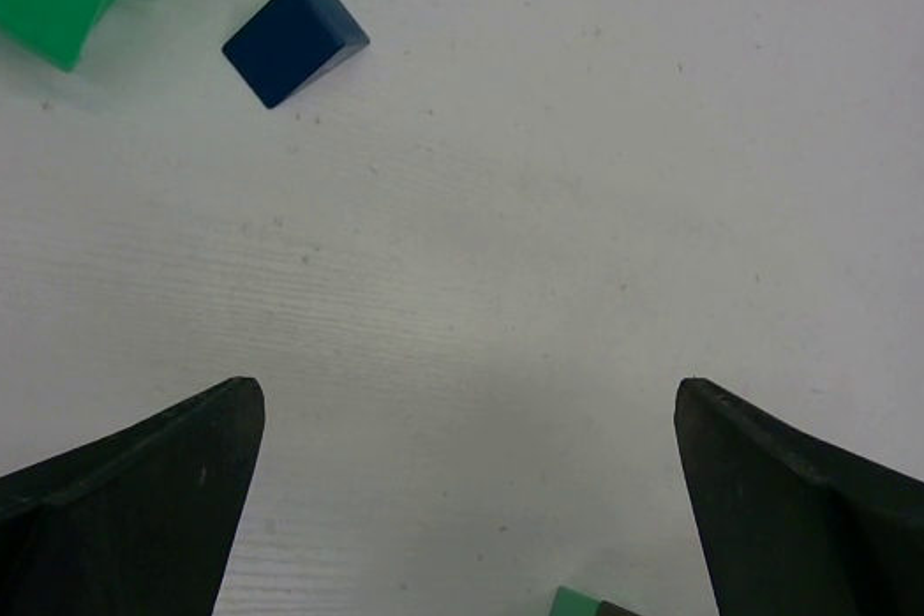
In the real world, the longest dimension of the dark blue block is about 2 in.
